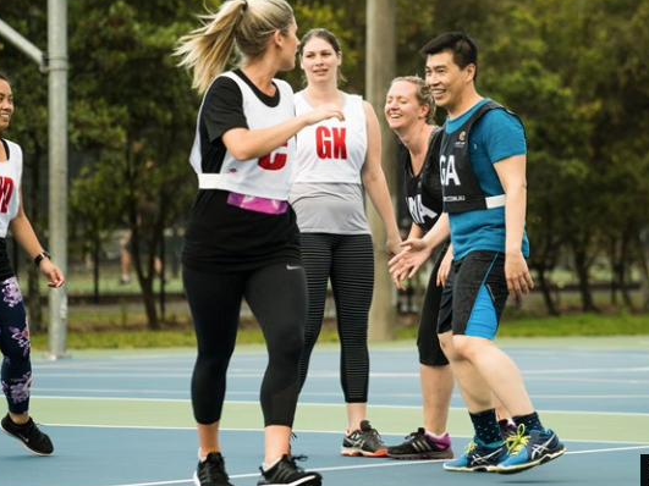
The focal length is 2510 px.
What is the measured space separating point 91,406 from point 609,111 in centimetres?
2780

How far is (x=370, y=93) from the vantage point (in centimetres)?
3334

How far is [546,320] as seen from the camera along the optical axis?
42287mm

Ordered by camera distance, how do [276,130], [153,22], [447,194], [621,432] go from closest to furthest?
[276,130], [447,194], [621,432], [153,22]

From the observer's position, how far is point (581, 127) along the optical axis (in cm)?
4299

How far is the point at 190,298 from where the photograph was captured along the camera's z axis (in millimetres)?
10756

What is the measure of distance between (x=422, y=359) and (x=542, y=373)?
9763 mm

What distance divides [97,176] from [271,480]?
89.8ft

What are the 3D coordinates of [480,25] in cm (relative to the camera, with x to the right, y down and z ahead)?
(267, -372, 4289)

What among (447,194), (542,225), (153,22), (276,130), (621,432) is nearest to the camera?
(276,130)

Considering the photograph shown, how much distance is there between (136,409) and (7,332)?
453cm

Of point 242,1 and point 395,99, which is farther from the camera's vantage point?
point 395,99

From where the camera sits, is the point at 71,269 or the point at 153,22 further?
the point at 71,269

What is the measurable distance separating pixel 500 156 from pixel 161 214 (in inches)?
1104

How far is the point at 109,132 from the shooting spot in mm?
33580

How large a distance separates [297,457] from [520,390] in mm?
1446

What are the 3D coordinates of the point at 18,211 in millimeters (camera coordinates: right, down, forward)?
(-1680, -171, 13783)

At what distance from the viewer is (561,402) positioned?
18412 mm

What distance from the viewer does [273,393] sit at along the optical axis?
418 inches

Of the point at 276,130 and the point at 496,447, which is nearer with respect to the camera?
the point at 276,130

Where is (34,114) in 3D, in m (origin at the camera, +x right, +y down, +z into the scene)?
(-3.85, -1.72, 33.35)

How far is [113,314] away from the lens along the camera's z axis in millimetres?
42457

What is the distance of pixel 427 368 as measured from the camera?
1356cm
